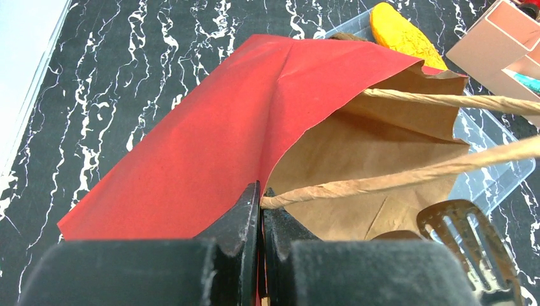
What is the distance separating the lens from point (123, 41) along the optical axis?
0.446m

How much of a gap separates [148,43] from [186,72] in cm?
8.6

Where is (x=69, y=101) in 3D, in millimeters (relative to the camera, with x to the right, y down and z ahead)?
(-290, -80, 404)

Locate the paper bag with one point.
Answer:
(210, 127)

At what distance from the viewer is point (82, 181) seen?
370 millimetres

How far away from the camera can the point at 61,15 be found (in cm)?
45.1

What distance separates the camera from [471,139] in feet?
1.490

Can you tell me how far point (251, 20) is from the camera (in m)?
0.487

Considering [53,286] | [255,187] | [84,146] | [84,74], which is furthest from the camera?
[84,74]

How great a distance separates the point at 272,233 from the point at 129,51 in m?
0.465

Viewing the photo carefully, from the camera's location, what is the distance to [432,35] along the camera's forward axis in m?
0.520

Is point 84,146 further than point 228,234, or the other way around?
point 84,146

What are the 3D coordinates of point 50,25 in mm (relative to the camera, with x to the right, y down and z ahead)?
(-349, -211, 442)

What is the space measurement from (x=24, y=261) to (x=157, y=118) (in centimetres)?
24.1

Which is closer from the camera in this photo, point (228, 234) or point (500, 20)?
point (228, 234)

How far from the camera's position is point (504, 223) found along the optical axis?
411 millimetres

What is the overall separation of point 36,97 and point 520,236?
749 millimetres

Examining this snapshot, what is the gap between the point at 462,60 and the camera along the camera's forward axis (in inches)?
19.30
